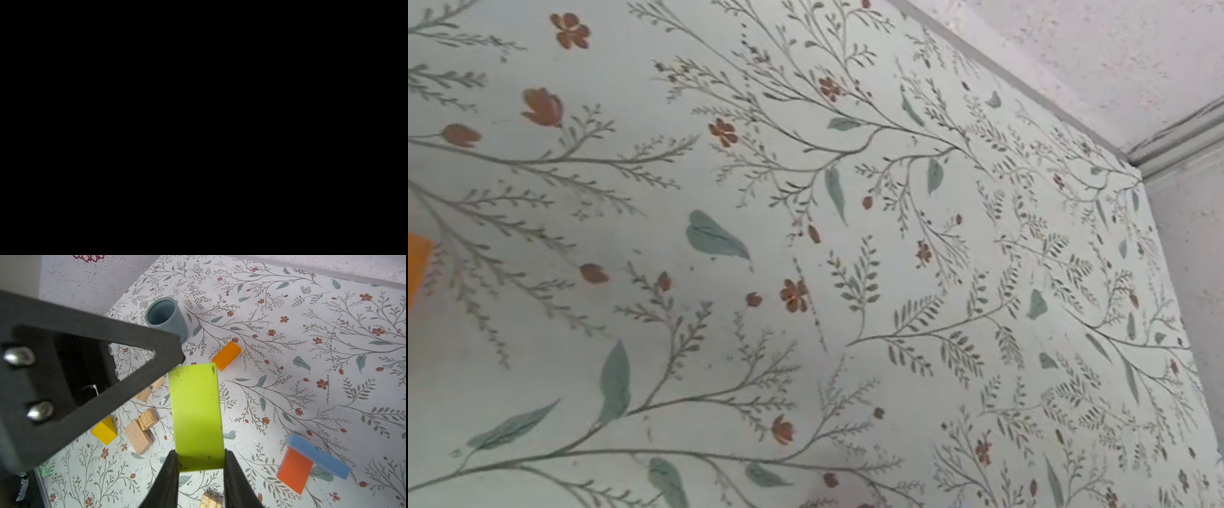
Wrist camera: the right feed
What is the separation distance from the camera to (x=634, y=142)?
0.33m

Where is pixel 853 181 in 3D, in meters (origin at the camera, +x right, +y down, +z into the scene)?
(0.023, -0.039, 0.411)

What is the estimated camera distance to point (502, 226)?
282 mm

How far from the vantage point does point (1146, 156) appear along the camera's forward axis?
0.77m

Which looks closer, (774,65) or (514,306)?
(514,306)

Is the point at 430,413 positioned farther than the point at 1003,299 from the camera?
No

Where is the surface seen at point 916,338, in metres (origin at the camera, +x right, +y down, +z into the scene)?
(0.058, 0.043, 0.398)

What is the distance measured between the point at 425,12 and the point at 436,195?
2.67 inches

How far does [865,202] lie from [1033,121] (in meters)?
0.25

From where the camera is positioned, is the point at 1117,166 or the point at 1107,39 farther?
the point at 1117,166

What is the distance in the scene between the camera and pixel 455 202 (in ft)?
0.90

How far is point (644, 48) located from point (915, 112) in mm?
190

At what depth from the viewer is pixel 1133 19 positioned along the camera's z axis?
1.959ft

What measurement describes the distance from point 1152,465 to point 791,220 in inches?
14.07

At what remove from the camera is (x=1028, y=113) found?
0.59m

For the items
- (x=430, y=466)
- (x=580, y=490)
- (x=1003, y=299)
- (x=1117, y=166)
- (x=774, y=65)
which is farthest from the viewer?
(x=1117, y=166)

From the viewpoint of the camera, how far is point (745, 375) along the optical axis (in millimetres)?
320

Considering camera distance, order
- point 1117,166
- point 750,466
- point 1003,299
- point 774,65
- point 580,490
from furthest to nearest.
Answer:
point 1117,166, point 1003,299, point 774,65, point 750,466, point 580,490

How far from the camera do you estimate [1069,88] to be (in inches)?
26.80

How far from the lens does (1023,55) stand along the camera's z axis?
635mm

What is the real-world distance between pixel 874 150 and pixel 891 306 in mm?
95

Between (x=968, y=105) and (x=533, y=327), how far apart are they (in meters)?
0.35

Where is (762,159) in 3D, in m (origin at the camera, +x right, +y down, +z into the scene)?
(-0.023, -0.045, 0.372)
